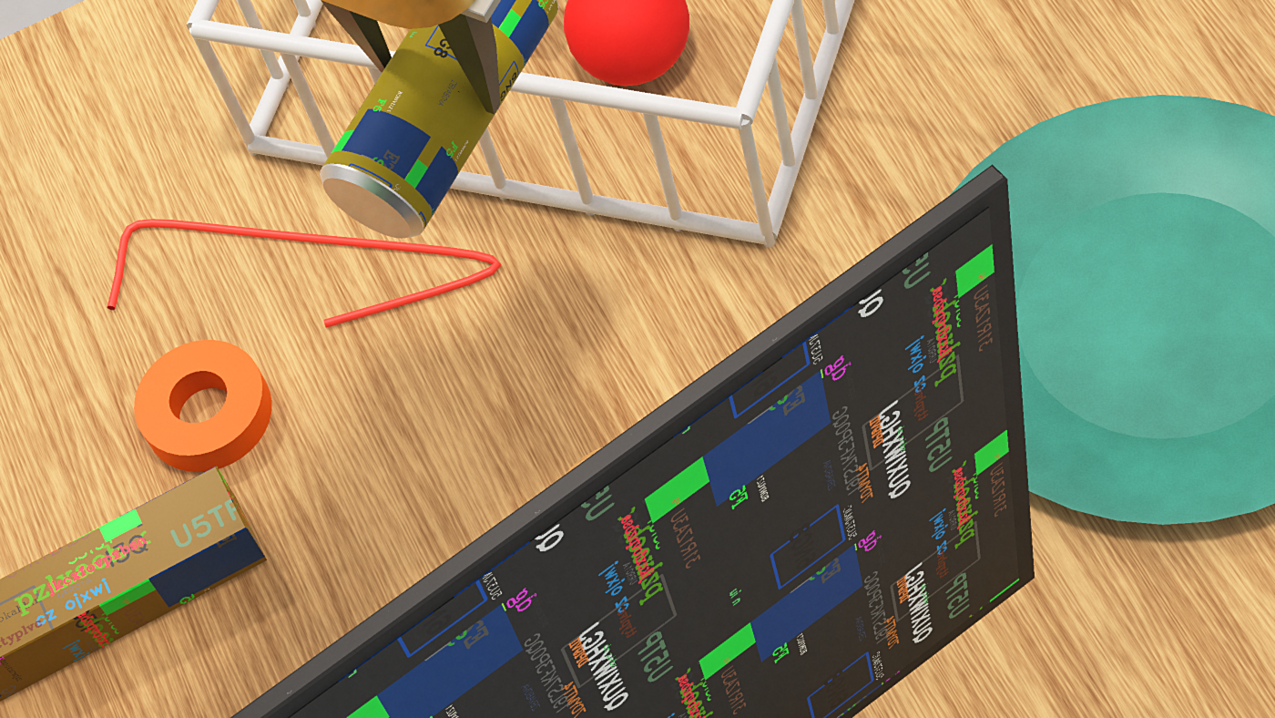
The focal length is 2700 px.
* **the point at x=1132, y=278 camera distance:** 1.4 meters.
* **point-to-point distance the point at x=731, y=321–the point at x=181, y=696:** 0.3 meters.
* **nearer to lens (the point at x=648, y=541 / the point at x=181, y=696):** The point at x=648, y=541.
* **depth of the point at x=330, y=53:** 1.4 meters.
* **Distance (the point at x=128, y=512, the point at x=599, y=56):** 0.4 meters.
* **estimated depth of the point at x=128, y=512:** 1.4 meters.
